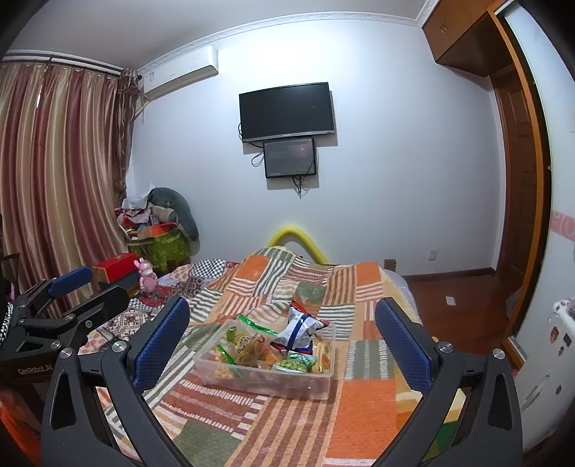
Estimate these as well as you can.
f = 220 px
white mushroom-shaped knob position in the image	No white mushroom-shaped knob in this image.
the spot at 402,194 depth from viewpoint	1560mm.
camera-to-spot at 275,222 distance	1831mm.
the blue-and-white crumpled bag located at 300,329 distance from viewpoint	386mm.
